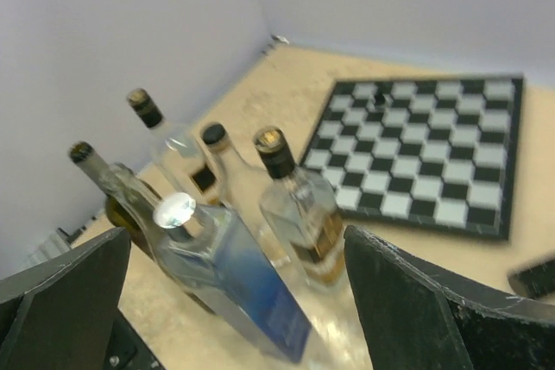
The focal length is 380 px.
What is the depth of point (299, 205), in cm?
38.2
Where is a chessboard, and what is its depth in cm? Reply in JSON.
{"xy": [412, 149], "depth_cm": 58.9}
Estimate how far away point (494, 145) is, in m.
0.54
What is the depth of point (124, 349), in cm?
57.6
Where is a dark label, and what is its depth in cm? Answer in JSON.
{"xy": [204, 177], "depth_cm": 57.7}
